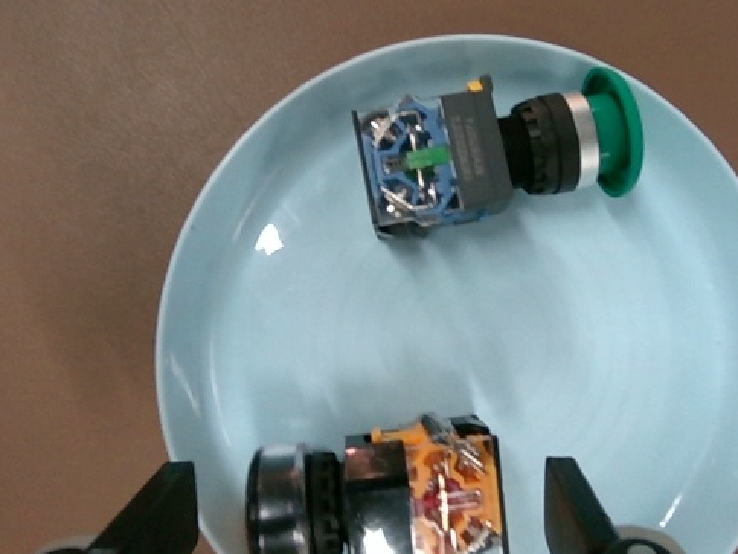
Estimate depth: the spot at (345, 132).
182 mm.
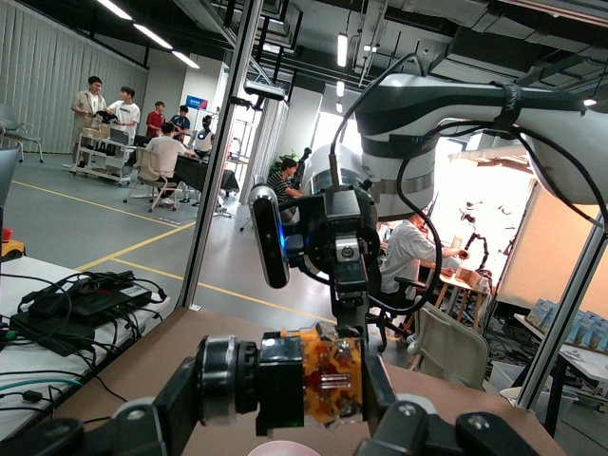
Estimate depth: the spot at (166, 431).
116 mm.
